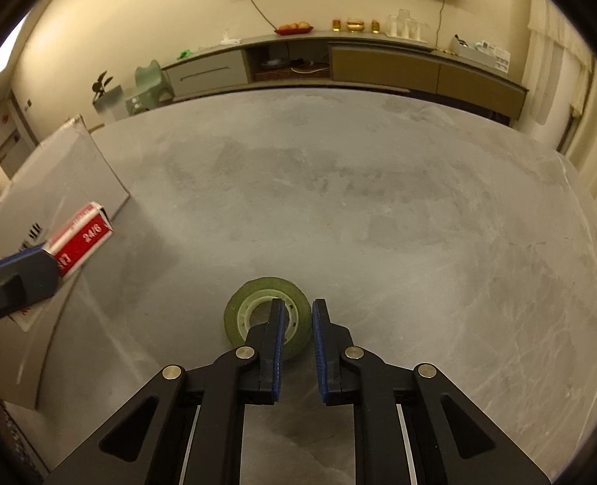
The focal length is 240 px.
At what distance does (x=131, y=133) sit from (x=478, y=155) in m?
0.619

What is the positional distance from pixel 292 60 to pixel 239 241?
1547 millimetres

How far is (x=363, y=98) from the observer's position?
0.309 m

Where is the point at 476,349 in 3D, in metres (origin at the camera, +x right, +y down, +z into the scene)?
(0.119, 0.071, 0.115)

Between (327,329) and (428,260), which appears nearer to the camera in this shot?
(327,329)

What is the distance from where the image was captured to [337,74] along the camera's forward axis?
1.029 meters

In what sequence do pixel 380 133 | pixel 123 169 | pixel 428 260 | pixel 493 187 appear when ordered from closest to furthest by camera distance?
pixel 428 260, pixel 493 187, pixel 380 133, pixel 123 169

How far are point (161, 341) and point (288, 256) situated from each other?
0.375 feet

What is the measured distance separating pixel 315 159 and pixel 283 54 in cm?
153.7

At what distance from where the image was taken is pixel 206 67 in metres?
1.110

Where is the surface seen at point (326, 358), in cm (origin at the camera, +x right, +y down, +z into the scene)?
(1.0, 4.1, 7.7)

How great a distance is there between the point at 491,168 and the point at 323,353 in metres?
0.284

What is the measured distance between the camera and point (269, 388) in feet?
0.215

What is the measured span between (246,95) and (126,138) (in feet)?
0.893

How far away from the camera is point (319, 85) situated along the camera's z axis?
1.168 metres

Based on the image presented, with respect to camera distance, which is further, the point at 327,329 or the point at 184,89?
the point at 184,89

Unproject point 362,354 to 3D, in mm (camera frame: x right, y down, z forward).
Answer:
(23, 40, 77)

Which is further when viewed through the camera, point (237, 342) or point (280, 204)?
point (280, 204)

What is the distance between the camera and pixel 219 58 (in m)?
1.055

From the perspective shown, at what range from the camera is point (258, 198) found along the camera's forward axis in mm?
209

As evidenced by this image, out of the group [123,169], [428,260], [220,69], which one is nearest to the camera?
[428,260]

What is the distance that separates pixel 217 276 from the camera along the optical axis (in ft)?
0.556

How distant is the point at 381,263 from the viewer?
0.529 ft
